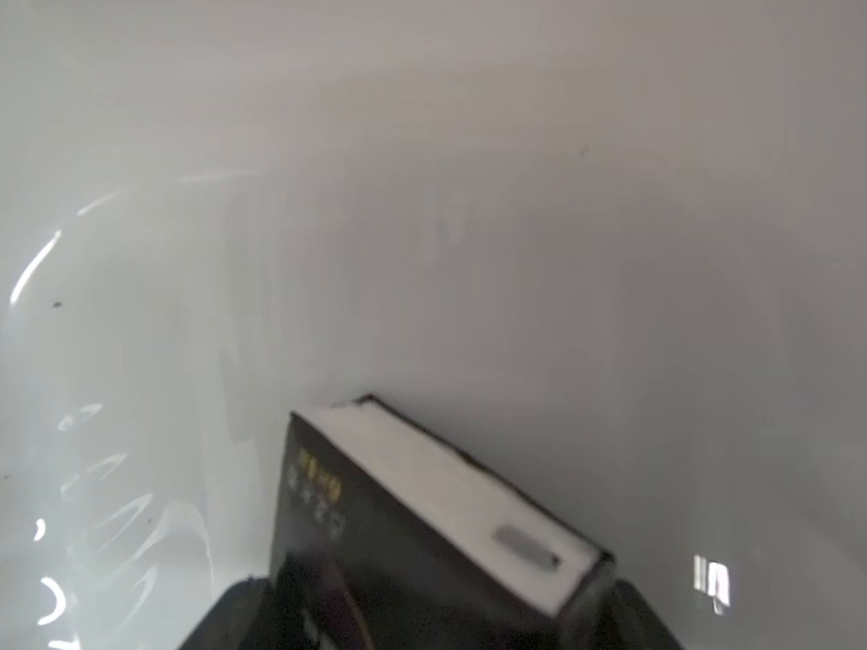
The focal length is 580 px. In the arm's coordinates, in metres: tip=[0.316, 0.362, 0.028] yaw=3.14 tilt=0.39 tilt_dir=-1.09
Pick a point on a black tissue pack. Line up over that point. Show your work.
Black tissue pack: at (390, 519)
Going straight down, the gripper lands at: (439, 614)
Gap right in the image ≈ -0.004 m
Gap up in the image ≈ 0.023 m
Image right, in the arm's axes = (cos(yaw), sin(yaw)) = (cos(3.14), sin(3.14)) = (-1.000, 0.002)
Image up, in the arm's axes = (-sin(yaw), cos(yaw)) = (-0.002, -1.000)
Move = gap right × image right + gap up × image up = -0.004 × (-1.000, 0.002) + 0.023 × (-0.002, -1.000) = (0.004, -0.023) m
Target = tip + move = (0.316, 0.362) + (0.004, -0.023) = (0.320, 0.339) m
Distance to move = √(0.004² + (-0.023)²) = 0.023 m
Lined up before moving (within 0.02 m)? 0.023 ≥ 0.02, so no
